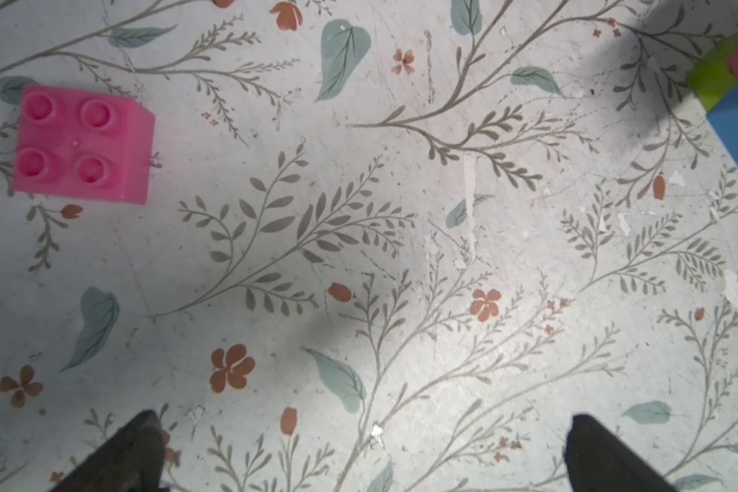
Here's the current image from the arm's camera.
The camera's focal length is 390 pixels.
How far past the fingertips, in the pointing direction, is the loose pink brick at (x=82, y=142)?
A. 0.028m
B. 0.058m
B.
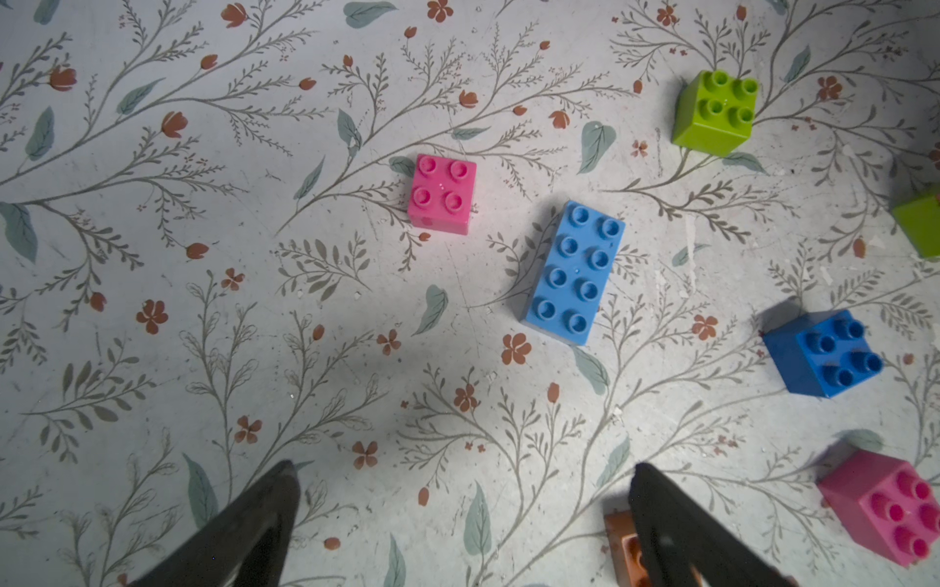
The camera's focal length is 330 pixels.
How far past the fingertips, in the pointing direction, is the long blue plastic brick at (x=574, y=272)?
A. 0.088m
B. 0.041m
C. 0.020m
A.
